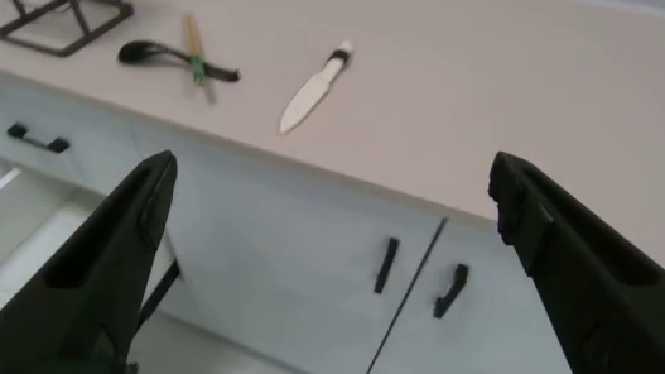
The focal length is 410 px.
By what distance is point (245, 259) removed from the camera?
26.16 inches

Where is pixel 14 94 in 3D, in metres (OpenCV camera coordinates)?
(-0.451, -0.131, 0.541)

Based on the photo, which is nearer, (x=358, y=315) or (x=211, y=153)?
(x=211, y=153)

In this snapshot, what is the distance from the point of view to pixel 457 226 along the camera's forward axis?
0.443 meters

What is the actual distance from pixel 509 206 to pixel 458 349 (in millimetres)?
606

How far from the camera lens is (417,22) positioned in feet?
2.197

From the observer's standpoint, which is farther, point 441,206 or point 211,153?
point 211,153

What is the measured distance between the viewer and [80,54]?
52.2 cm

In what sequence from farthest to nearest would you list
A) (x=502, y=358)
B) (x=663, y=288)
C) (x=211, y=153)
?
(x=502, y=358) → (x=211, y=153) → (x=663, y=288)

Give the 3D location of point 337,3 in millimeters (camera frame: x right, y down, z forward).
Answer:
(7, -316, 694)

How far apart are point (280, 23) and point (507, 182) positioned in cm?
58.3

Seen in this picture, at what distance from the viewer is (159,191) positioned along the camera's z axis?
0.106m

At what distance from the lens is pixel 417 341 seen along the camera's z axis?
26.69 inches

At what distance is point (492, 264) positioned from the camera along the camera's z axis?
0.473 meters

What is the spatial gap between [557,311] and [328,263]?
0.503 meters

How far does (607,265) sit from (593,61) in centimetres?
67.8

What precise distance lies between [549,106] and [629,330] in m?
0.537

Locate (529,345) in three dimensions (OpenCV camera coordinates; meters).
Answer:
(0.264, 0.214, 0.574)

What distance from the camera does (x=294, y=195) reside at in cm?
49.1

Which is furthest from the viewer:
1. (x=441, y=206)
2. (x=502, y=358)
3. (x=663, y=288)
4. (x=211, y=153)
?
(x=502, y=358)

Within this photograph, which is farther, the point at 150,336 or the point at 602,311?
the point at 150,336

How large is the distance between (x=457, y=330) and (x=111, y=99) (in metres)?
0.561

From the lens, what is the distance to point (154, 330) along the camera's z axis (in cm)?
104.5
